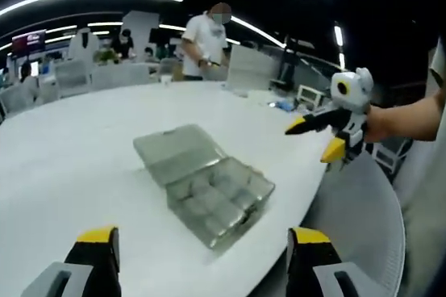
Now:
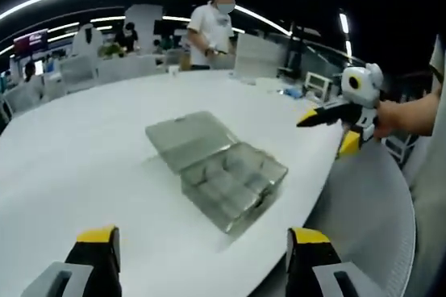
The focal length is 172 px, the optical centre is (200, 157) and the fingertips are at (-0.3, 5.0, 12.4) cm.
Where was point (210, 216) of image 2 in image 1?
[195, 232]
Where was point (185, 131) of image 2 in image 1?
[173, 144]
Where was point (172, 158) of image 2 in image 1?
[159, 172]
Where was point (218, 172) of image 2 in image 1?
[204, 187]
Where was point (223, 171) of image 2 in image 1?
[210, 186]
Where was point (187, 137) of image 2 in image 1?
[175, 151]
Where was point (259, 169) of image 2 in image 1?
[246, 185]
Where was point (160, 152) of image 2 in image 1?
[147, 166]
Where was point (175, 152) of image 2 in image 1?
[162, 165]
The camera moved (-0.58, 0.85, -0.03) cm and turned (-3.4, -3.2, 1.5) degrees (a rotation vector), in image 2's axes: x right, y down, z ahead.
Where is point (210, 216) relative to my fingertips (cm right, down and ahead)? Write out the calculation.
In image 1: (195, 232)
Lens distortion: small
Corrected for the turn = (195, 232) rotated by (3.4, 3.2, -1.5) degrees = (206, 220)
Shift in x = 206 - 210 = -4 px, too small to triangulate
Estimated depth: about 24.1 cm
Right of the camera: about 1.6 cm
Down from the camera: about 8.7 cm
From the fingertips = (right, down, depth) - fingertips = (1.6, 8.7, 24.1) - (-0.3, 5.0, 12.4) = (1.9, 3.7, 11.7) cm
Between the fingers? no
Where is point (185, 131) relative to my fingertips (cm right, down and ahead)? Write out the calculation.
In image 1: (173, 144)
Lens distortion: small
Corrected for the turn = (173, 144) rotated by (3.4, 3.2, -1.5) degrees = (182, 134)
Shift in x = 182 - 185 = -3 px, too small to triangulate
Estimated depth: about 35.5 cm
Right of the camera = (x - centre x) * depth / focal length = (185 - 200) * 35.5 / 172 = -3.1 cm
Down from the camera = (y - centre y) * depth / focal length = (131 - 157) * 35.5 / 172 = -5.4 cm
From the fingertips = (right, down, depth) - fingertips = (-3.1, -5.4, 35.5) - (-0.3, 5.0, 12.4) = (-2.8, -10.4, 23.1) cm
Between the fingers? no
